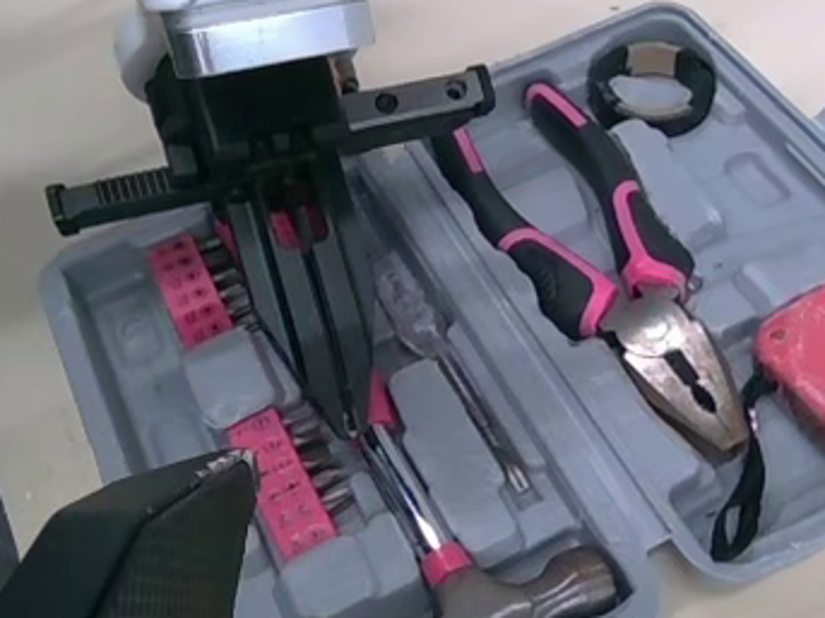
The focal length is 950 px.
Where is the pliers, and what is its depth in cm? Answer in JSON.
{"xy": [665, 347], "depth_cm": 27.2}
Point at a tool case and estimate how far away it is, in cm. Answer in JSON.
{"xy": [778, 198], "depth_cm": 30.2}
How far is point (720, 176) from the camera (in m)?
0.312
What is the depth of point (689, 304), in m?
0.283
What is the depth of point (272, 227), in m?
0.243
